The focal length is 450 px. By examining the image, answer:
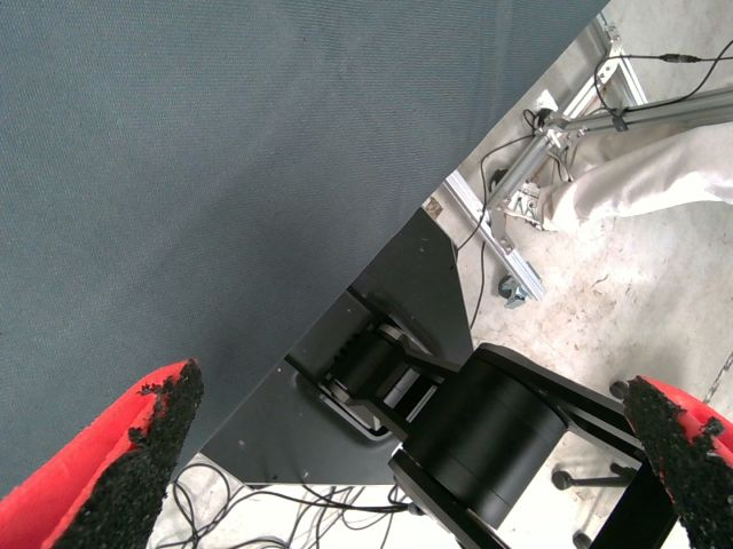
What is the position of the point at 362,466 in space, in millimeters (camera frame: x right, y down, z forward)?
(-24, 377, 894)

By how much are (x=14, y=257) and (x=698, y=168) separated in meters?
1.120

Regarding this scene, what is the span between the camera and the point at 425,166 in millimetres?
205

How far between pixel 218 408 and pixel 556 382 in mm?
330

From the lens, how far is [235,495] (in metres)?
1.049

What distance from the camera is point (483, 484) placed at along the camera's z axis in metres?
0.416

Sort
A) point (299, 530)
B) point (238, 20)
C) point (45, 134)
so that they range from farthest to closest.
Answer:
point (299, 530), point (238, 20), point (45, 134)

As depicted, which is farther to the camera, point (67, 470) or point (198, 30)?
point (198, 30)

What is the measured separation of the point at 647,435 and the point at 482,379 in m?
0.385

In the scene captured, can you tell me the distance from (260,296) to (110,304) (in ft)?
0.173

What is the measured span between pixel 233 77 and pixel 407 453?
40.4 centimetres

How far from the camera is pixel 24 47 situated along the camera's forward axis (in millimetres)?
136

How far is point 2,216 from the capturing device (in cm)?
13.9

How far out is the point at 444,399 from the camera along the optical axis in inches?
18.85

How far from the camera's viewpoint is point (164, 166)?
157 mm

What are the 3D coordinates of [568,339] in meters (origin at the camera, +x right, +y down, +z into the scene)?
(0.652, 0.202, 1.488)

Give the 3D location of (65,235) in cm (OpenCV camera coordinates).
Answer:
(-10.3, -1.5, 14.7)

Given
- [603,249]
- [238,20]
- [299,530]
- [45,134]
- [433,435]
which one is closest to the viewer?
[45,134]

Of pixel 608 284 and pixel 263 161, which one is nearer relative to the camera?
pixel 263 161

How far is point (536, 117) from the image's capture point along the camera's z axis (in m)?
1.253

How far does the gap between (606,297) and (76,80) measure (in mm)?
1678

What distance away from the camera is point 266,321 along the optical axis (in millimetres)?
182
